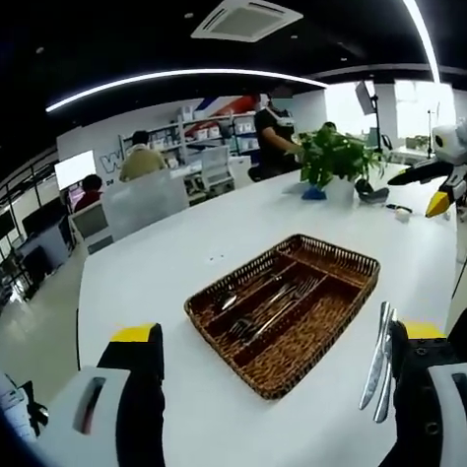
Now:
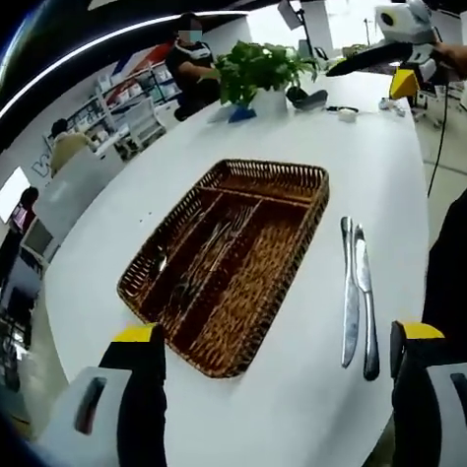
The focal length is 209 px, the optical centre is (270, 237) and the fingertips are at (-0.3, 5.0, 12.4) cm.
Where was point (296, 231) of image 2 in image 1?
[348, 304]
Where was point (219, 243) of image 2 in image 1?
[284, 299]
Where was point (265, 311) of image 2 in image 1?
[312, 357]
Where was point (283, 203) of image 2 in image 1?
[343, 281]
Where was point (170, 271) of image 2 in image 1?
[238, 309]
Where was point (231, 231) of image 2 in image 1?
[296, 292]
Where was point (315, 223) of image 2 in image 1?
[363, 301]
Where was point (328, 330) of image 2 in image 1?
[355, 380]
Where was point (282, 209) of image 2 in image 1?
[340, 286]
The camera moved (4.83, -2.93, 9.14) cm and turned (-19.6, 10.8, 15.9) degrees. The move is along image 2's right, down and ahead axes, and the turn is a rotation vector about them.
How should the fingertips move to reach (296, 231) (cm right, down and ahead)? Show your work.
Same point in image 1: (348, 304)
Lens distortion: too large to triangulate
Depth by eye ≈ 32.3 cm
Right of the camera ≈ 4.0 cm
Down from the camera ≈ -1.1 cm
Offset = (right, down, depth) − fingertips = (4.0, -1.1, 32.3) − (-0.3, 5.0, 12.4) = (4.3, -6.1, 19.9) cm
Between the fingers? no
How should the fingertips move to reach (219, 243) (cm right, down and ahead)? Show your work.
Same point in image 1: (284, 299)
Lens distortion: too large to triangulate
Depth by eye ≈ 34.5 cm
Right of the camera ≈ -8.6 cm
Down from the camera ≈ 1.0 cm
Offset = (right, down, depth) − fingertips = (-8.6, 1.0, 34.5) − (-0.3, 5.0, 12.4) = (-8.3, -4.0, 22.1) cm
Between the fingers? no
